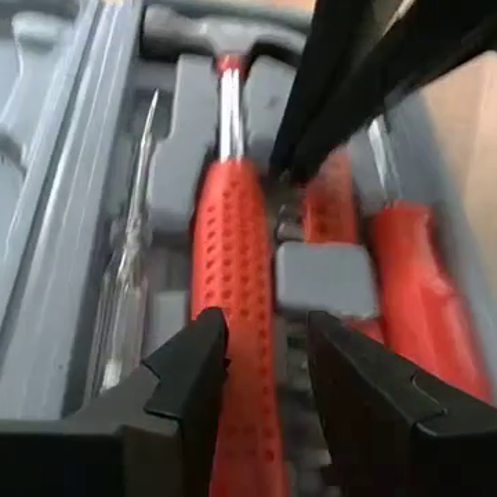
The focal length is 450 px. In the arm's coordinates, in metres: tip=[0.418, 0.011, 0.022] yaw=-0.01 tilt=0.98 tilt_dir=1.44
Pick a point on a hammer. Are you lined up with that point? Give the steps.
Hammer: at (232, 249)
Spot straight below the gripper: (257, 341)
Gap right in the image ≈ -0.006 m
Gap up in the image ≈ 0.027 m
Image right, in the arm's axes = (cos(yaw), sin(yaw)) = (cos(-0.01), sin(-0.01)) = (1.000, -0.010)
Image up, in the arm's axes = (-sin(yaw), cos(yaw)) = (0.010, 1.000)
Move = gap right × image right + gap up × image up = -0.006 × (1.000, -0.010) + 0.027 × (0.010, 1.000) = (-0.006, 0.027) m
Goal = tip + move = (0.418, 0.011) + (-0.006, 0.027) = (0.412, 0.038) m
Length of the move = √((-0.006)² + 0.027²) = 0.028 m
Lined up (within 0.02 m)? 0.028 ≥ 0.02, so no
